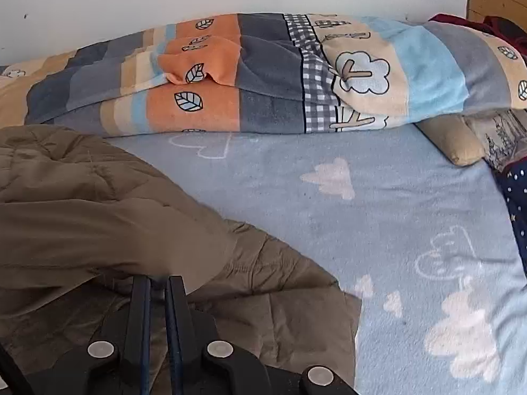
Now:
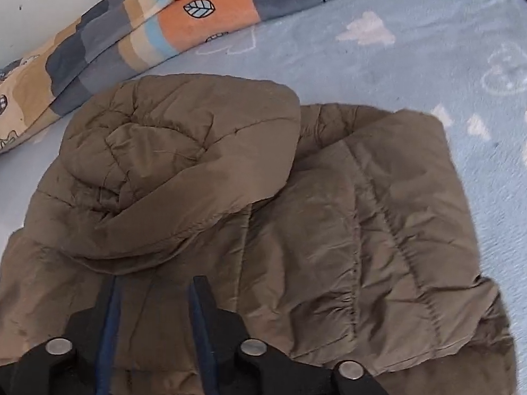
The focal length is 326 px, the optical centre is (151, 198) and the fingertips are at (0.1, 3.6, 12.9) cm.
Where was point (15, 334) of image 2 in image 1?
out of view
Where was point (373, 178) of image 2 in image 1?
[281, 340]
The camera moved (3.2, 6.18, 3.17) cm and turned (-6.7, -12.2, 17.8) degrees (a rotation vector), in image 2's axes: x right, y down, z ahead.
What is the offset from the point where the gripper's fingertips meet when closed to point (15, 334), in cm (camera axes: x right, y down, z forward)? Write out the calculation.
Same point in image 1: out of view, so can't triangulate
Estimated depth ~ 29.0 cm
Right of the camera ~ -13.9 cm
Down from the camera ~ 13.8 cm
From the fingertips = (right, down, depth) - fingertips = (-13.9, 13.8, 29.0) - (0.1, 3.6, 12.9) = (-14.0, 10.2, 16.1) cm
Is that point where the fingertips would close? no
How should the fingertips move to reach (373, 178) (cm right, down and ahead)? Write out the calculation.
Same point in image 1: (281, 340)
Lens distortion: too large to triangulate
Estimated depth ~ 19.3 cm
Right of the camera ~ 15.8 cm
Down from the camera ~ -1.5 cm
From the fingertips = (right, down, depth) - fingertips = (15.8, -1.5, 19.3) - (0.1, 3.6, 12.9) = (15.7, -5.1, 6.4) cm
Is that point where the fingertips would close? no
